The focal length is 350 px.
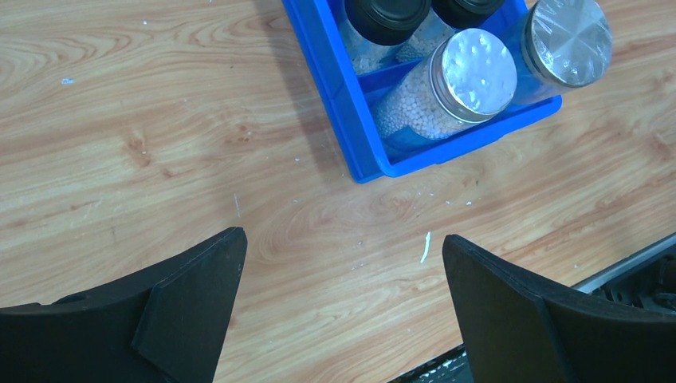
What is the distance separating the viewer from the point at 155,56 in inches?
12.18

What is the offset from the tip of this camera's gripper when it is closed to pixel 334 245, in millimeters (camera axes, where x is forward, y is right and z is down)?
(188, -9, 31)

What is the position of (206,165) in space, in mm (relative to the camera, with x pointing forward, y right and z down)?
(313, -125, -27)

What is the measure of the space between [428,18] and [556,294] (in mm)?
269

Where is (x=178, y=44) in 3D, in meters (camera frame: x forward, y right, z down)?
(0.316, -0.153, -0.140)

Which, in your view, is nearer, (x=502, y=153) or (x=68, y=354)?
(x=68, y=354)

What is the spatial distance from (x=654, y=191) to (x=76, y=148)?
670mm

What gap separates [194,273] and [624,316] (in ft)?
0.34

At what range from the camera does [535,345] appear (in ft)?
0.25

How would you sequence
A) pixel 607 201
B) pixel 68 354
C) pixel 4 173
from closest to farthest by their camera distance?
pixel 68 354 < pixel 4 173 < pixel 607 201

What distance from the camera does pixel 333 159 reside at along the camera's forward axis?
1.133ft

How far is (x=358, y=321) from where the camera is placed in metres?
0.34

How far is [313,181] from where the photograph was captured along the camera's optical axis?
33.8 centimetres

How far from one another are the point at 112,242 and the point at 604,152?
1.851 feet

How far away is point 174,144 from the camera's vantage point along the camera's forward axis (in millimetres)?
307

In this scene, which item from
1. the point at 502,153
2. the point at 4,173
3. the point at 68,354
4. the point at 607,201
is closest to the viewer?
the point at 68,354

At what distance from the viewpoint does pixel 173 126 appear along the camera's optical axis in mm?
308

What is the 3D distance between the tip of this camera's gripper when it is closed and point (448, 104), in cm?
11.9

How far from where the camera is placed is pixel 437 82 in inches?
8.39

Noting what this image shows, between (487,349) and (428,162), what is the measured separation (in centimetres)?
19.3

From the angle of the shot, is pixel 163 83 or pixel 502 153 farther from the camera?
pixel 502 153

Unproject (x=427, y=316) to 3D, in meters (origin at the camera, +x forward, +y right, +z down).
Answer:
(0.356, 0.087, 0.126)

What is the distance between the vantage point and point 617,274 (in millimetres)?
429

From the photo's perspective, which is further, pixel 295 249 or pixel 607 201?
pixel 607 201

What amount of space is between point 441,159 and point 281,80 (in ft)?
0.57

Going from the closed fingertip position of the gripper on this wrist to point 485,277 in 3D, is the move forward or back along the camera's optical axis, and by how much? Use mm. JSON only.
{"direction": "back", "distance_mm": 46}

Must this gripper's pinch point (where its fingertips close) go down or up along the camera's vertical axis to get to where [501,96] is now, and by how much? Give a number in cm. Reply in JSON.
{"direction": "up", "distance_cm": 8.0}
